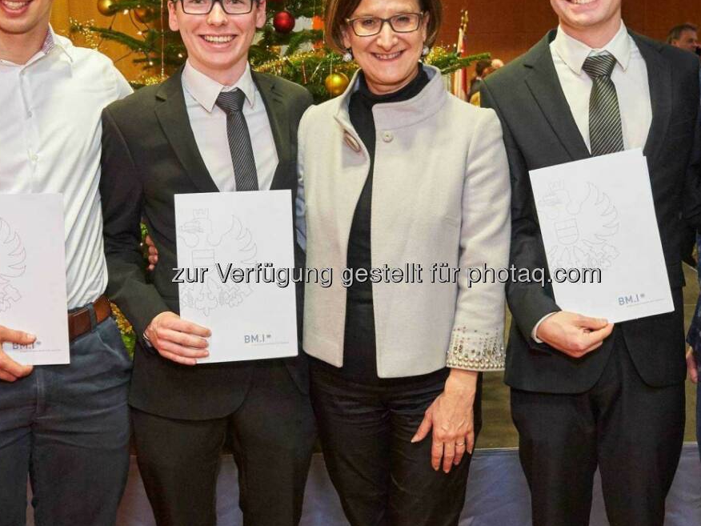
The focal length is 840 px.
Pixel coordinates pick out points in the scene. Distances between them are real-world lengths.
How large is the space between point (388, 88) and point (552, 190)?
0.40 metres

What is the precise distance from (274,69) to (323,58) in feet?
0.54

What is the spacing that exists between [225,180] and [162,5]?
3.94 ft

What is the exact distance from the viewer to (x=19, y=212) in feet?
5.50

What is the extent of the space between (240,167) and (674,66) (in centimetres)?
93

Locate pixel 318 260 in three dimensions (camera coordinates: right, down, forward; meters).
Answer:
(-0.07, -0.01, 1.72)

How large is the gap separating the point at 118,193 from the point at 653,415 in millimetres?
1181

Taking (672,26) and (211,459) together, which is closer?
(211,459)

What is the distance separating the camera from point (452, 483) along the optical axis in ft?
5.74

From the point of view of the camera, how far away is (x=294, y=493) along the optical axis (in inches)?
70.0

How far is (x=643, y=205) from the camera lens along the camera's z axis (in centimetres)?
160

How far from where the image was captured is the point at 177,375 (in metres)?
1.72

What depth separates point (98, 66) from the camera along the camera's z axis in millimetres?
1874

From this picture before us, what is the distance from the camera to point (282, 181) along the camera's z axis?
172cm

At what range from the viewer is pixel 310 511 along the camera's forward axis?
8.43ft

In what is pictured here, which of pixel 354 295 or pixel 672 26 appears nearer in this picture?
pixel 354 295

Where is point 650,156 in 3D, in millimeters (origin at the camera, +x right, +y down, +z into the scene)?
(599, -212, 1632)

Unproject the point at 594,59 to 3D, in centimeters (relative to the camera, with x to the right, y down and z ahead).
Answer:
(50, -42, 168)

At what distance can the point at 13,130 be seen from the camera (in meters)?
1.72

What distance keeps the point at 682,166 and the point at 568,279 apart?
339 mm
